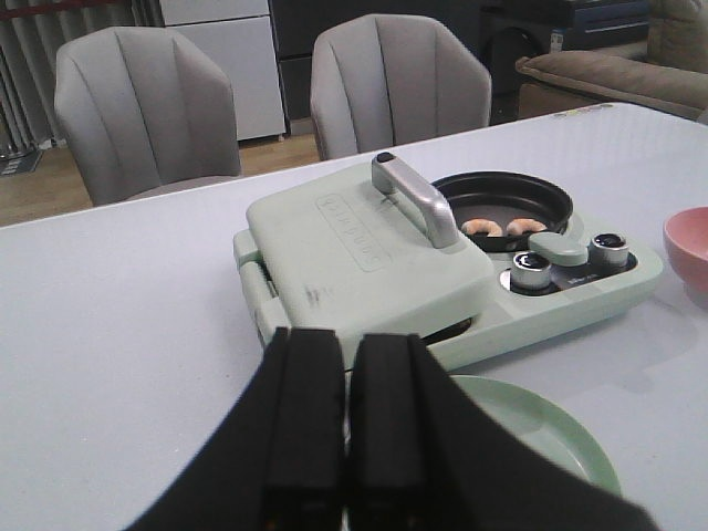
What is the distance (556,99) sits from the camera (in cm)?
179.4

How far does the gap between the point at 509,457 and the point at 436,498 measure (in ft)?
0.038

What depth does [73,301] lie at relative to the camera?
0.625 metres

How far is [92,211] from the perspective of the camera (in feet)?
2.742

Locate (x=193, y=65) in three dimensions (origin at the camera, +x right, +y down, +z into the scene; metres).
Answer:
(-0.479, -0.518, 1.614)

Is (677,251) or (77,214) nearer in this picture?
(677,251)

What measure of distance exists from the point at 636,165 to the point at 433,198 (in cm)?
54.7

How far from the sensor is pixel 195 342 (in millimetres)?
542

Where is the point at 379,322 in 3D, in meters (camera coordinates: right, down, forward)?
(0.018, 0.060, 0.398)

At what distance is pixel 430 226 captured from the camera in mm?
443

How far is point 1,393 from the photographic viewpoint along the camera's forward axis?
499 mm

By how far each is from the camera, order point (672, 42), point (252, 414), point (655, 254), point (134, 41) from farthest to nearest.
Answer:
point (672, 42) > point (134, 41) > point (655, 254) > point (252, 414)

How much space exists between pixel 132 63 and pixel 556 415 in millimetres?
1580

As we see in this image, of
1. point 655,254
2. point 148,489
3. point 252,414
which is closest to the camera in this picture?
point 252,414

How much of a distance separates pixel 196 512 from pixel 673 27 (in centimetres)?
207.4

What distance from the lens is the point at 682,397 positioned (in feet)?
1.428

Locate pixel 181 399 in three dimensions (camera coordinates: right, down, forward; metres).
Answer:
(-0.150, 0.138, 0.475)

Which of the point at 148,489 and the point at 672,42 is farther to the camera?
the point at 672,42

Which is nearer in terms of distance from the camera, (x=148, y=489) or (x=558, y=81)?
(x=148, y=489)

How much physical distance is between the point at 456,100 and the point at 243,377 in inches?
43.77

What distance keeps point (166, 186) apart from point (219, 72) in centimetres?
38.9

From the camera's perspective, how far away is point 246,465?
0.233 ft

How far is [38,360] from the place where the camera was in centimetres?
53.7
